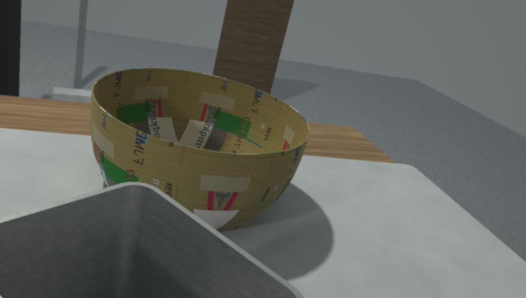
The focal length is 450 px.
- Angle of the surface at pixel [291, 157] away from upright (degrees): 1
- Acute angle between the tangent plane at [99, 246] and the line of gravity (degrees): 0
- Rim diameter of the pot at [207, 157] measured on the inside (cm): 20.1
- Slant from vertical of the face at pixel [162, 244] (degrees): 0
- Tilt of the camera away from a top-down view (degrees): 67
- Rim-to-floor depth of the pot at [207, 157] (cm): 8.7
